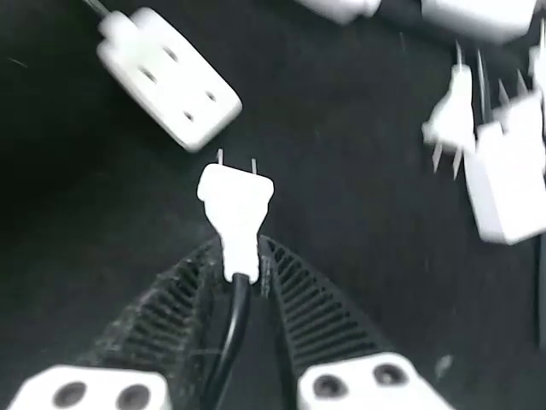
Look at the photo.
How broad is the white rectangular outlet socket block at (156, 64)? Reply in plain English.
3.1 cm wide.
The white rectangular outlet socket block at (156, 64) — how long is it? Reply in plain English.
It measures roughly 6.7 cm.
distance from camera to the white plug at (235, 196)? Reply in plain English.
The depth is 12.2 cm.
